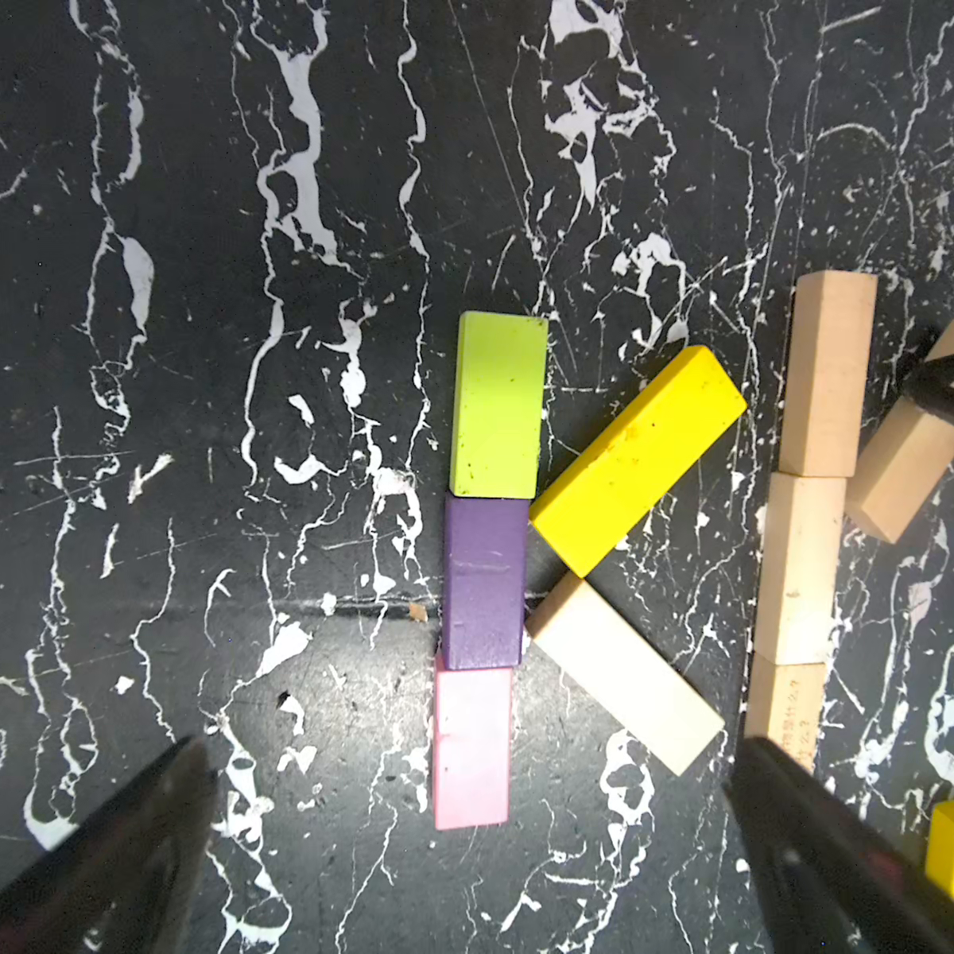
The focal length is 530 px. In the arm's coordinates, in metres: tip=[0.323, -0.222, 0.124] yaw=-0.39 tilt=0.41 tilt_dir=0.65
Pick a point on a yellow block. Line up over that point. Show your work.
Yellow block: pixel (689, 405)
Spot straight below the gripper: (417, 572)
Error right in the picture ≈ 0.102 m
Error up in the picture ≈ 0.059 m
Picture right, in the arm's axes = (cos(yaw), sin(yaw)) = (cos(-0.39), sin(-0.39)) = (0.925, -0.380)
Picture up, in the arm's axes = (-sin(yaw), cos(yaw)) = (0.380, 0.925)
Move = error right · picture right + error up · picture up = 0.102 · (0.925, -0.380) + 0.059 · (0.380, 0.925) = (0.117, 0.016) m
Goal = tip + move = (0.323, -0.222) + (0.117, 0.016) = (0.440, -0.206) m
Length of the move = √(0.117² + 0.016²) = 0.118 m
Already lined up (within 0.02 m)? 0.118 ≥ 0.02, so no
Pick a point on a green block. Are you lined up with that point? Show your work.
Green block: pixel (504, 343)
Spot straight below the gripper: (417, 572)
Error right in the picture ≈ 0.030 m
Error up in the picture ≈ 0.079 m
Picture right, in the arm's axes = (cos(yaw), sin(yaw)) = (cos(-0.39), sin(-0.39)) = (0.925, -0.380)
Picture up, in the arm's axes = (-sin(yaw), cos(yaw)) = (0.380, 0.925)
Move = error right · picture right + error up · picture up = 0.030 · (0.925, -0.380) + 0.079 · (0.380, 0.925) = (0.058, 0.062) m
Goal = tip + move = (0.323, -0.222) + (0.058, 0.062) = (0.381, -0.160) m
Length of the move = √(0.058² + 0.062²) = 0.085 m
Lined up (within 0.02 m)? 0.085 ≥ 0.02, so no
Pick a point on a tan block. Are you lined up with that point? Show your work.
Tan block: pixel (832, 296)
Spot straight below the gripper: (417, 572)
Error right in the picture ≈ 0.161 m
Error up in the picture ≈ 0.098 m
Picture right, in the arm's axes = (cos(yaw), sin(yaw)) = (cos(-0.39), sin(-0.39)) = (0.925, -0.380)
Picture up, in the arm's axes = (-sin(yaw), cos(yaw)) = (0.380, 0.925)
Move = error right · picture right + error up · picture up = 0.161 · (0.925, -0.380) + 0.098 · (0.380, 0.925) = (0.186, 0.029) m
Goal = tip + move = (0.323, -0.222) + (0.186, 0.029) = (0.509, -0.193) m
Length of the move = √(0.186² + 0.029²) = 0.188 m
Lined up (within 0.02 m)? 0.188 ≥ 0.02, so no
